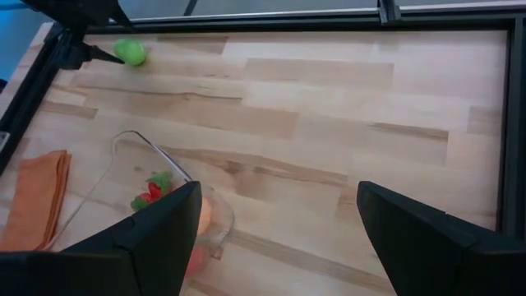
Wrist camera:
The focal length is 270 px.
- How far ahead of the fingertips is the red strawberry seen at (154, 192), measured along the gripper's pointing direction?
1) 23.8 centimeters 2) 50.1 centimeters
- 1
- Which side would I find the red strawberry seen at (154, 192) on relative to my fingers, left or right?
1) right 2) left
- 2
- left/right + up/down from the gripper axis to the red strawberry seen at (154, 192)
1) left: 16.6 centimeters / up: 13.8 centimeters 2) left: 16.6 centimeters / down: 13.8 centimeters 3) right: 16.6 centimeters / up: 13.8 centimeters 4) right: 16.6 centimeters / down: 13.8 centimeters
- 2
